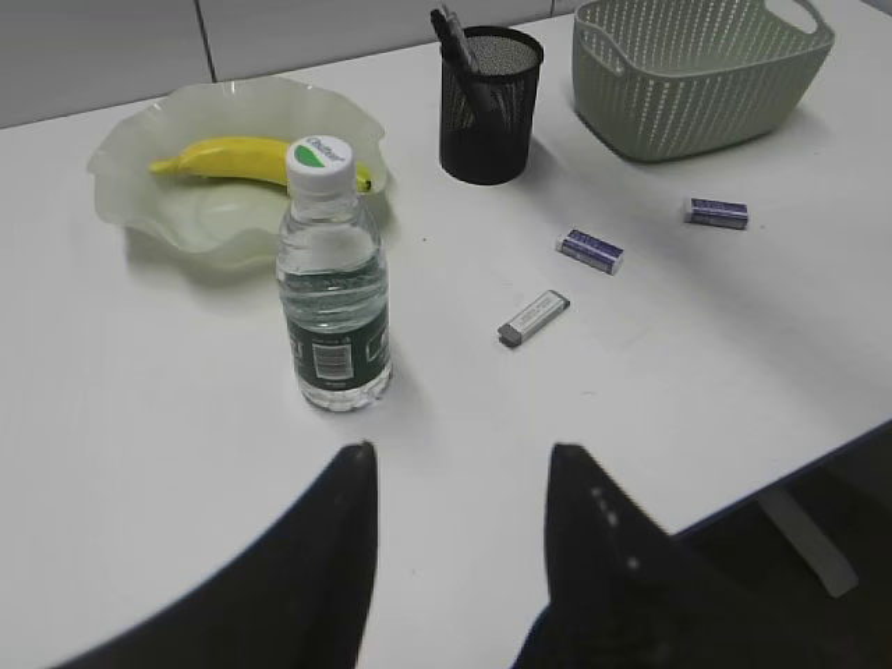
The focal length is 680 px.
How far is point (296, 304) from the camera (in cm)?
34.7
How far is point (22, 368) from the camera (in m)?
0.435
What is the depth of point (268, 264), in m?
0.505
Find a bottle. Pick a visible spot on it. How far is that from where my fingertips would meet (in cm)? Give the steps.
Where the fingertips would meet: pixel (462, 509), depth ≈ 12.0 cm
Bottle: pixel (332, 286), depth ≈ 33.8 cm
Ahead = object depth - fingertip depth = 33.8 - 12.0 = 21.8 cm
Right of the fingertips ≈ -5.9 cm
Down from the fingertips ≈ -4.6 cm
Total distance = √(ahead² + right² + down²) = √(21.8² + (-5.9)² + (-4.6)²) = 23.0 cm
